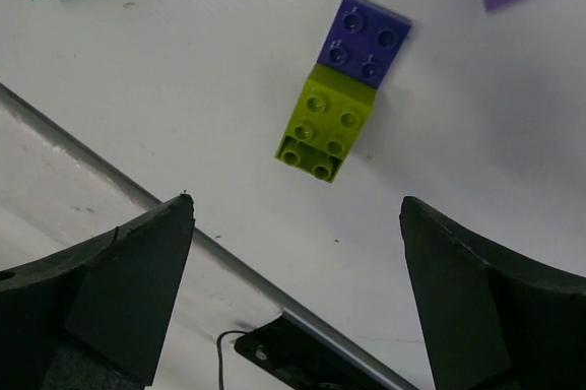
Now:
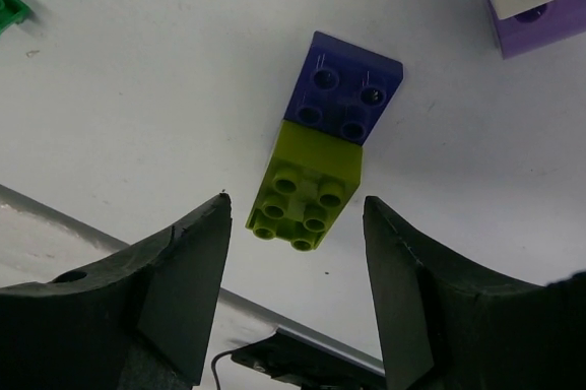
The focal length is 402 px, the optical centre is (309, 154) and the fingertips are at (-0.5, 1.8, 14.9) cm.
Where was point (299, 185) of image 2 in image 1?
[324, 107]
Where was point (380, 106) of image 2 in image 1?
[393, 48]
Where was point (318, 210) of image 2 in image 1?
[338, 134]
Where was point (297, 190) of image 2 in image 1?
[322, 111]
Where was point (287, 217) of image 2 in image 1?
[312, 142]
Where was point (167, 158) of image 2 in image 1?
[212, 108]
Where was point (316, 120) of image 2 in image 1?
[342, 60]
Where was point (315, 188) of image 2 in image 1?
[337, 111]
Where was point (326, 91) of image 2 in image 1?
[352, 34]
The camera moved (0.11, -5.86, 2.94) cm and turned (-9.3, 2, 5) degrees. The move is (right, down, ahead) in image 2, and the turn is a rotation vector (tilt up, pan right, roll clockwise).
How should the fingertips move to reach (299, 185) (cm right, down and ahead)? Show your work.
Match in image 1: (324, 107)
Lens distortion: small
Without the rotation = (324, 107) rotated by (9.3, -2, -5) degrees = (303, 39)
Shift in y = 39 - 185 = -146 px
Pixels from centre = 39 - 154 = -115 px
Depth = (focal length * move down - pixels from centre * move ahead) / shift = (402 * (-5.86) - (-115) * 2.94) / (-146) = (-2355.72 - (-338.1)) / (-146) = -2017.62 / (-146) = 13.8 cm
Right of the camera = (x - centre x) * depth / focal length = (299 - 309) * 13.8 / 402 = -0.3 cm
Down from the camera = (y - centre y) * depth / focal length = (185 - 154) * 13.8 / 402 = 1.1 cm
Offset = (right, down, depth) - fingertips = (-0.3, 1.1, 13.8) - (-0.5, 1.8, 14.9) = (0.2, -0.7, -1.1) cm
Would the fingertips close on that exact spot? maybe
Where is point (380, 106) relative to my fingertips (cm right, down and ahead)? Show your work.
Match in image 1: (393, 48)
Lens distortion: small
Without the rotation = (393, 48) rotated by (9.3, -2, -5) degrees = (370, -31)
Shift in y = -31 - 106 = -137 px
Pixels from centre = -31 - 154 = -185 px
Depth = (focal length * move down - pixels from centre * move ahead) / shift = (402 * (-5.86) - (-185) * 2.94) / (-137) = (-2355.72 - (-543.9)) / (-137) = -1811.82 / (-137) = 13.2 cm
Right of the camera = (x - centre x) * depth / focal length = (380 - 309) * 13.2 / 402 = 2.3 cm
Down from the camera = (y - centre y) * depth / focal length = (106 - 154) * 13.2 / 402 = -1.6 cm
Offset = (right, down, depth) - fingertips = (2.3, -1.6, 13.2) - (-0.5, 1.8, 14.9) = (2.8, -3.4, -1.7) cm
Would the fingertips close on that exact spot? no
